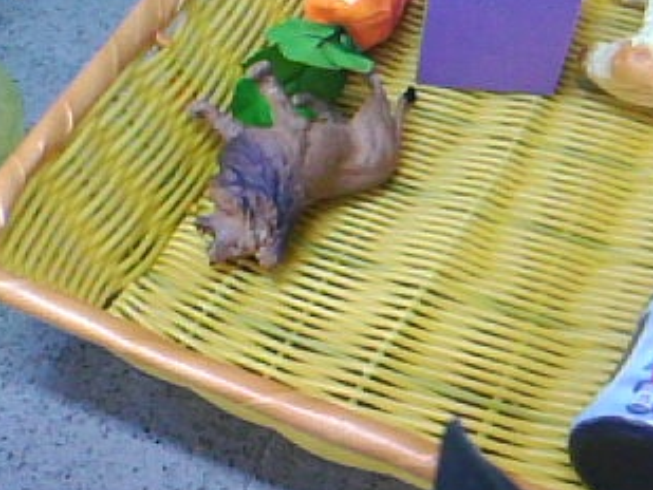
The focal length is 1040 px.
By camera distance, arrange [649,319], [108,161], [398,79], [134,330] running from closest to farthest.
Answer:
1. [134,330]
2. [649,319]
3. [108,161]
4. [398,79]

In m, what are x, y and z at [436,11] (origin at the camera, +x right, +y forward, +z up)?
(0.045, 0.442, 0.096)

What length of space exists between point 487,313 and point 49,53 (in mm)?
241

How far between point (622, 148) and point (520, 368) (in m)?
0.130

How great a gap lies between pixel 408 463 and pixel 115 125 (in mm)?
176

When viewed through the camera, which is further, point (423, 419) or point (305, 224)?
point (305, 224)

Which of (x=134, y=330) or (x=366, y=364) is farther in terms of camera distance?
(x=366, y=364)

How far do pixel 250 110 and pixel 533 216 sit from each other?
0.121 meters

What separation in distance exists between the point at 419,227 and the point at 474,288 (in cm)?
3.5

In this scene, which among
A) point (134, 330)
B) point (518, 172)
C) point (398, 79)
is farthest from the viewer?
point (398, 79)

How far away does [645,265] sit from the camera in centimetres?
41.9

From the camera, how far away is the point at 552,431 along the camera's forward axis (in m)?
0.365

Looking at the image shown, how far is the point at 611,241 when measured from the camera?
427mm

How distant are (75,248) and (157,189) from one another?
5.1 centimetres

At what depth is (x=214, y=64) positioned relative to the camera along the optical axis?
1.443 ft

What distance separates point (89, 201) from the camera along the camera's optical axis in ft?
1.212

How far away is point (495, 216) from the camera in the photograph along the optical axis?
1.407ft

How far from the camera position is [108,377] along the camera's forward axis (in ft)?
1.206

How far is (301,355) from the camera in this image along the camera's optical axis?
1.225 ft

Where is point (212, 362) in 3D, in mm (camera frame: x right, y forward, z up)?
(-33, 298, -34)

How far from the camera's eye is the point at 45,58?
48.5 centimetres

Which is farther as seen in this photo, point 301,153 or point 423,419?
point 301,153

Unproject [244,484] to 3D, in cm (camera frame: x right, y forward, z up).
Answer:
(-2.7, 34.5, -8.0)
